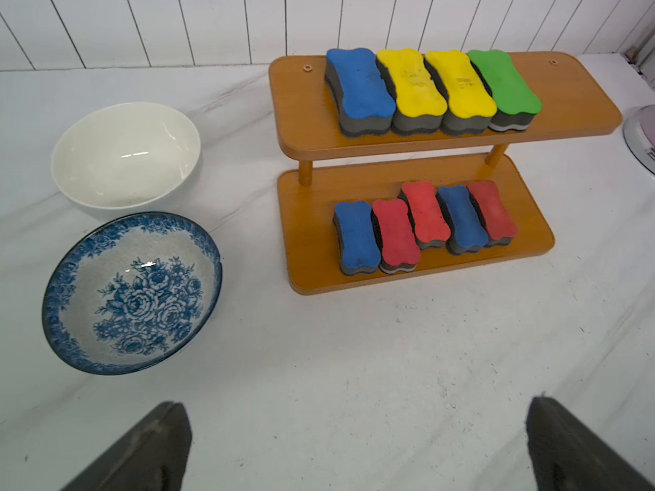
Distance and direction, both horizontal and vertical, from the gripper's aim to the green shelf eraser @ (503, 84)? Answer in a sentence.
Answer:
To line the gripper up with the green shelf eraser @ (503, 84), it should move 12.1 cm to the right and 4.5 cm up.
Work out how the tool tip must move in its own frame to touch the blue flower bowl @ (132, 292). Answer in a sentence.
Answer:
The TCP reaches the blue flower bowl @ (132, 292) after a tool-frame translation of 18.1 cm to the left, 10.6 cm down and 17.8 cm forward.
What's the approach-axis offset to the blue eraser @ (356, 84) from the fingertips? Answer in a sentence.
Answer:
The blue eraser @ (356, 84) lies ahead of the gripper tips, along the gripper axis, by 19.7 cm.
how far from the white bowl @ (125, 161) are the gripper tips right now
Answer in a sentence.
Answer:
The straight-line distance between the gripper tips and the white bowl @ (125, 161) is 35.7 cm.
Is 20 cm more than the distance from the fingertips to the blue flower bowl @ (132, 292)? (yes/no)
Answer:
No
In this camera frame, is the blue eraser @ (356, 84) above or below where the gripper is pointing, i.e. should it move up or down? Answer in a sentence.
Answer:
In my own camera frame, to point at the blue eraser @ (356, 84) I have to go up.
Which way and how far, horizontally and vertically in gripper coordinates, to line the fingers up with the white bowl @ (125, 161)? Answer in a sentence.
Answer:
In the end effector's frame, pointing the fingers straight at the white bowl @ (125, 161) calls for a shift of 22.1 cm to the left and 3.3 cm down.
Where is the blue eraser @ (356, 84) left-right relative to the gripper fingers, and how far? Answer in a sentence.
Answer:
The TCP must translate sideways to align with the blue eraser @ (356, 84), by 0.7 cm to the right.
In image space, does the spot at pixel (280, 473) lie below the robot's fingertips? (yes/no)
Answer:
Yes.
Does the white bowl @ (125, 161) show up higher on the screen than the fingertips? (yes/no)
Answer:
Yes.
